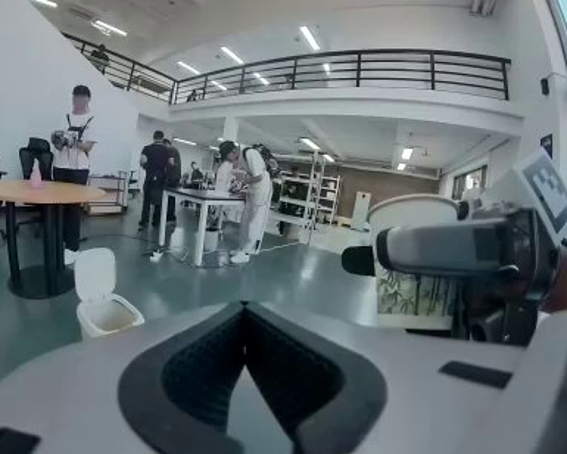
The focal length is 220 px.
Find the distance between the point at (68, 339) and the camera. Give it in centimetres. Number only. 80.6
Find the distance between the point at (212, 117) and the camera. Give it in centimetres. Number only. 432.0
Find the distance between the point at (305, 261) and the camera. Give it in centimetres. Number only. 309.2
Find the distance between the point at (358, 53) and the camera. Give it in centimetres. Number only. 316.3
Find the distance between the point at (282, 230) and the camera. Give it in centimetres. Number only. 438.9
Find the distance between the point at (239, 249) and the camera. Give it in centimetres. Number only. 260.6
